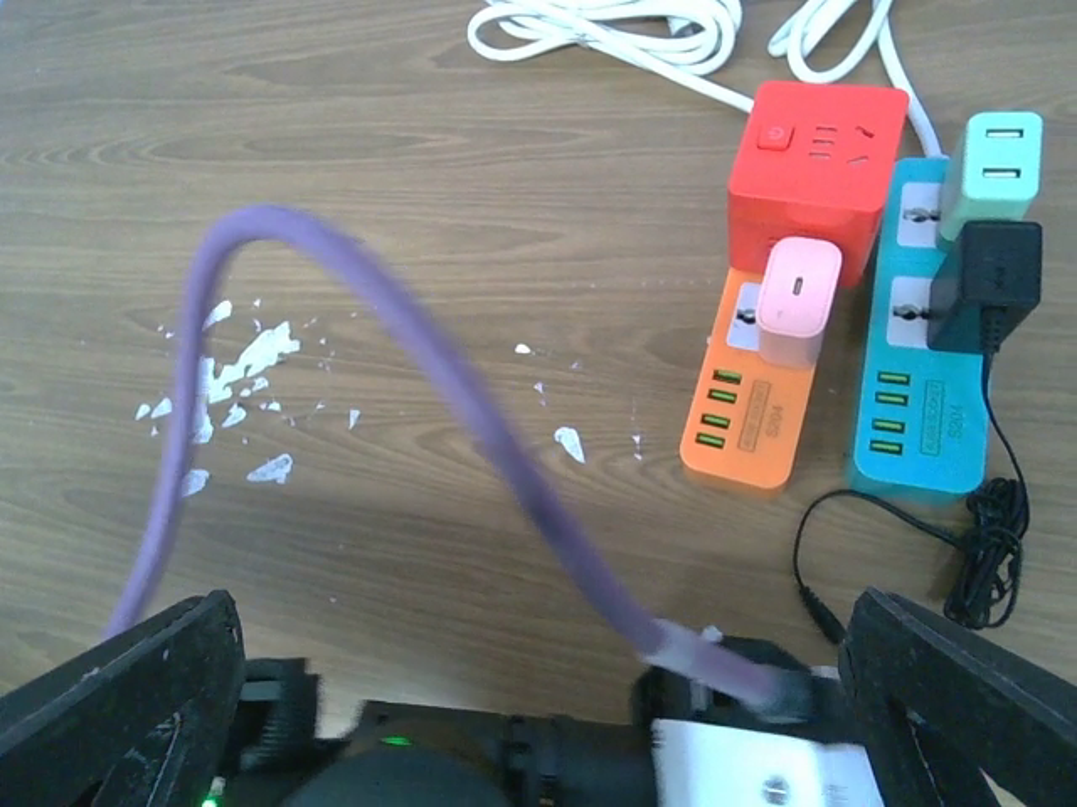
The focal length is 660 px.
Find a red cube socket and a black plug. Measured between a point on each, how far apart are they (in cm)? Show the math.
Red cube socket: pixel (813, 167), depth ~ 25.6 cm
Black plug: pixel (988, 278), depth ~ 23.6 cm
Gap across the image ~ 7.3 cm
Depth gap = 25.6 - 23.6 = 2.0 cm
Straight-line distance = sqrt(gap across the image**2 + depth gap**2) = sqrt(7.3**2 + 2.0**2) = 7.6 cm
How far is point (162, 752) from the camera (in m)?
0.08
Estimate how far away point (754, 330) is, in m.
0.30
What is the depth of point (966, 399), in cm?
27.1
